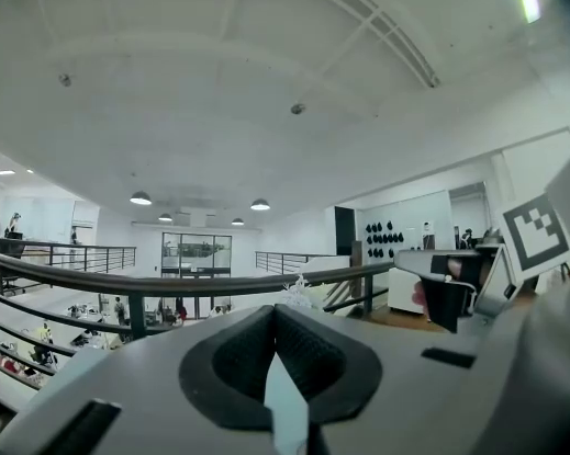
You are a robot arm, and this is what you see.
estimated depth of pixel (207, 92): 1.97 metres
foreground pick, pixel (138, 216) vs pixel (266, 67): pixel (266, 67)
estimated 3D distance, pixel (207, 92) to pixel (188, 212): 4.75 metres
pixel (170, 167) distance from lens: 3.63 metres
